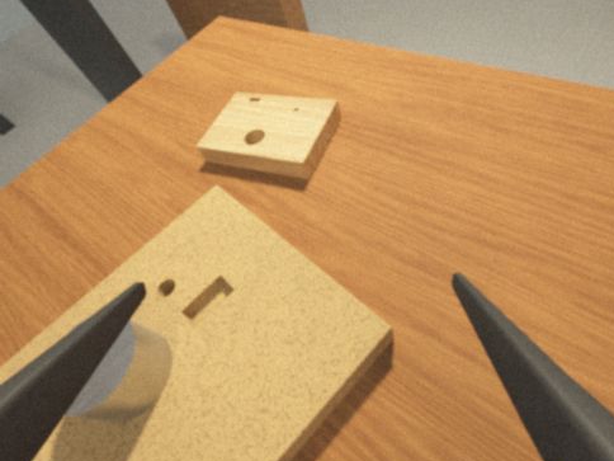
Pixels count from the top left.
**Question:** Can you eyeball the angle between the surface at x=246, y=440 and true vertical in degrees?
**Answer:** 90

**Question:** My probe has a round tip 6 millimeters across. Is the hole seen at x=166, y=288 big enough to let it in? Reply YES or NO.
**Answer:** YES

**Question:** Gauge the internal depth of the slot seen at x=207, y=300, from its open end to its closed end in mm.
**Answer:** 9

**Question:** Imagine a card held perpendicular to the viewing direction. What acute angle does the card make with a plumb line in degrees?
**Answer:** 53

